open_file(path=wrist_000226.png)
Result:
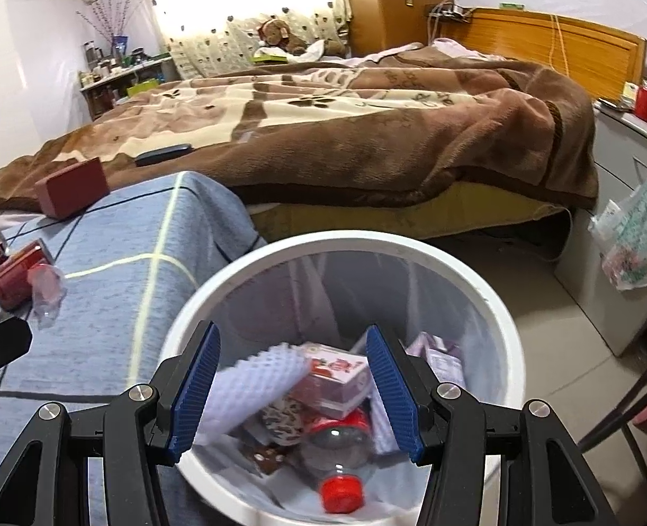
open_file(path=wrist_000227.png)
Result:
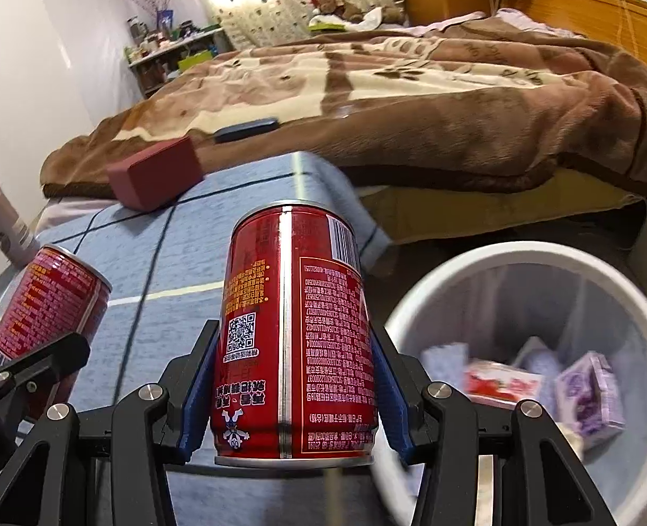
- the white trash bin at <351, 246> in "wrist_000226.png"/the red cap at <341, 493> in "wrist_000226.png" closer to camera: red cap
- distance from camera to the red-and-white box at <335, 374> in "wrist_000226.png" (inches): 9.4
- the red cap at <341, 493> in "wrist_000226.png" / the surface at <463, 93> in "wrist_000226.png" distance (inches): 38.2
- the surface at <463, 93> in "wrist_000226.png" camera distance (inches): 31.3
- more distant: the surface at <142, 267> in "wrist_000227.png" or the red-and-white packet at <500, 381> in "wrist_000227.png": surface at <142, 267> in "wrist_000227.png"
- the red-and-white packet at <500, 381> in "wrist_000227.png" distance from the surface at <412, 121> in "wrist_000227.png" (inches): 17.6
